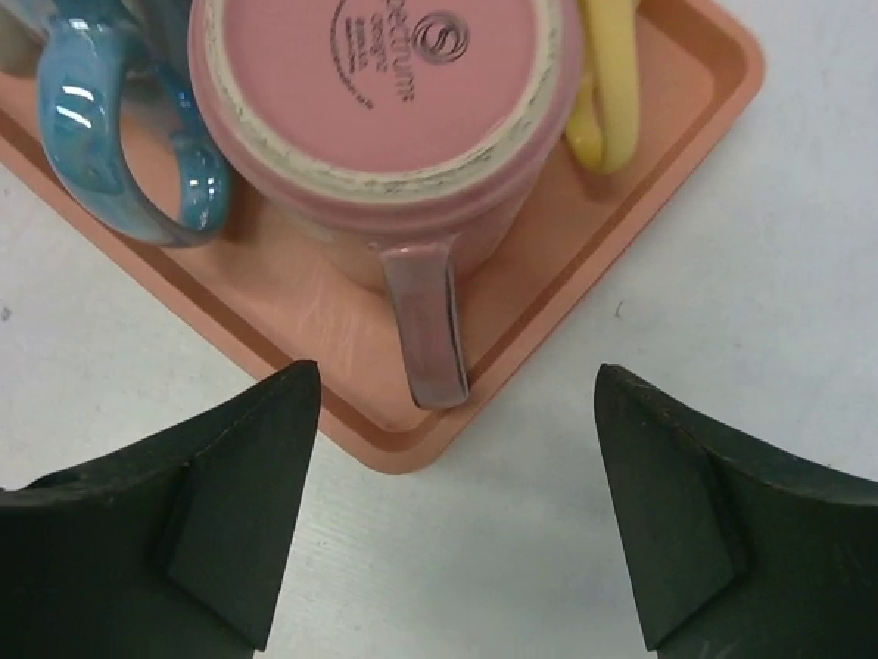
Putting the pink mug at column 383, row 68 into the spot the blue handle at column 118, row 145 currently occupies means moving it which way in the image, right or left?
left

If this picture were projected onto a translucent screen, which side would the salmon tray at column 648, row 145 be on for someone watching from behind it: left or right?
left

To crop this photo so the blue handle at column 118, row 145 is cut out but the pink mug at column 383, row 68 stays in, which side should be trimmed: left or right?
left

